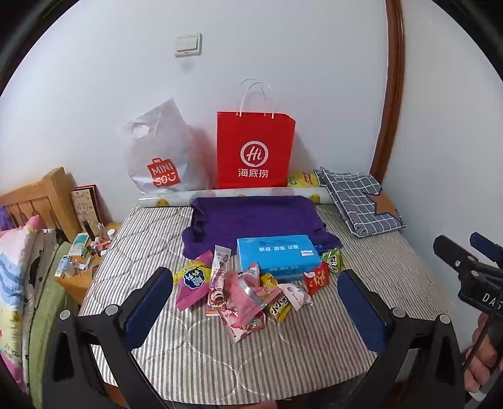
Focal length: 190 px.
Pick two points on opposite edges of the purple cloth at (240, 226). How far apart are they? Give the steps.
Physical span ≈ 34.8 cm
Edges: (184, 229), (325, 223)
Apparent span = √((325 − 184)² + (229 − 223)²) = 141 px
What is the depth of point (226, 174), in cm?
60.3
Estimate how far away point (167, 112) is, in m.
0.42
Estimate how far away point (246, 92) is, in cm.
55.2
